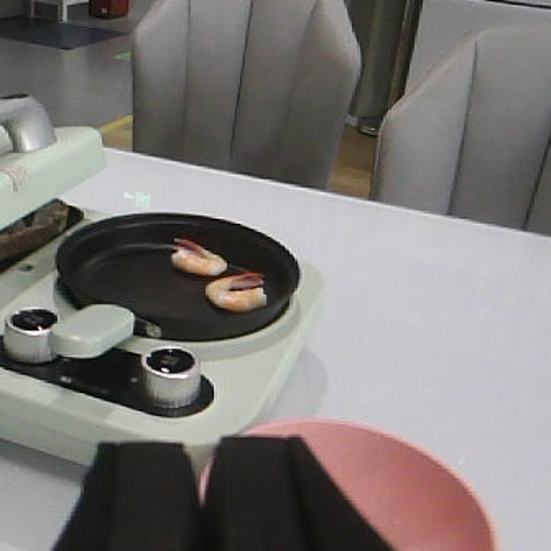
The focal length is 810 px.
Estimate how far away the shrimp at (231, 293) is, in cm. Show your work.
Physical span ≈ 3.6 cm
Opposite edges: (208, 297), (262, 289)
Span in the image = √((262 − 208)² + (297 − 289)²) = 55 px
Distance from the camera = focal length × physical span ÷ span in the image = 810 × 3.6 ÷ 55 = 53.0 cm
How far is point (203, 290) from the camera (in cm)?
55.3
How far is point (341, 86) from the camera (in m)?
1.674
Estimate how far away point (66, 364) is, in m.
0.448
